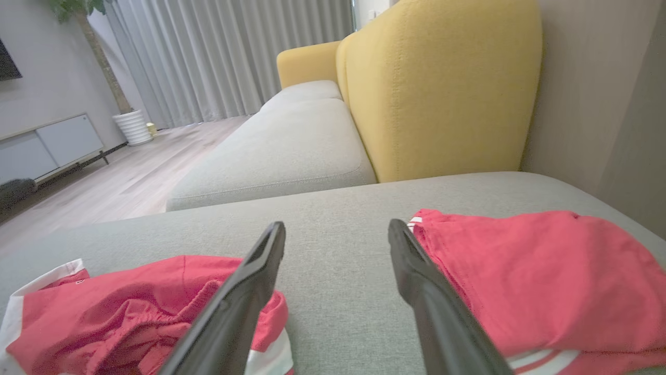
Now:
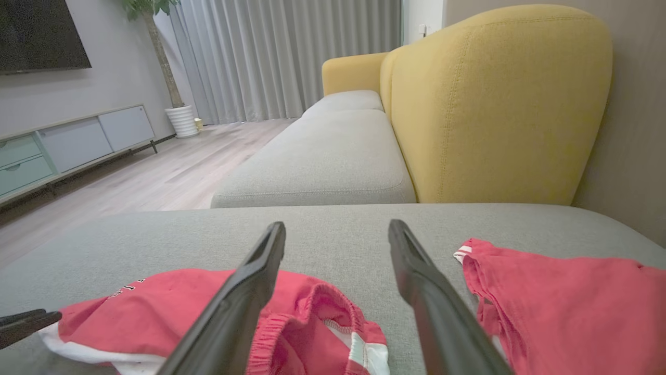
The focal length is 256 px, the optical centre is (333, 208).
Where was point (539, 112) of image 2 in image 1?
[479, 83]
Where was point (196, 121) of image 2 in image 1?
[149, 126]
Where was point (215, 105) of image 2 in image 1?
[168, 107]
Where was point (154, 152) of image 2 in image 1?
[105, 163]
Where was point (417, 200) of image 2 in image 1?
[377, 181]
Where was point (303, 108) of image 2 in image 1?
[261, 103]
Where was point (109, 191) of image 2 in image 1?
[58, 210]
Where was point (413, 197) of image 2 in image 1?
[373, 178]
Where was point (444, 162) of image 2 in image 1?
[397, 141]
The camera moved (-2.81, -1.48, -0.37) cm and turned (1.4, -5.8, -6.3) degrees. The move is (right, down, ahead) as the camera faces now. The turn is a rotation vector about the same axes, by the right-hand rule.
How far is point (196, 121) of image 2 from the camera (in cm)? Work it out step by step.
Match in image 1: (149, 126)
Lens distortion: small
With the camera's turn undone = (149, 126) rotated by (-1.4, 5.8, 6.3) degrees = (196, 121)
Shift in x = 196 - 196 = 0 px, too small to triangulate
Depth: about 337.7 cm
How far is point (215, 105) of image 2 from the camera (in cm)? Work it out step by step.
Match in image 1: (168, 107)
Lens distortion: small
With the camera's turn undone = (168, 107) rotated by (-1.4, 5.8, 6.3) degrees = (215, 104)
Shift in y = 104 - 105 = -1 px, too small to triangulate
Depth: about 382.2 cm
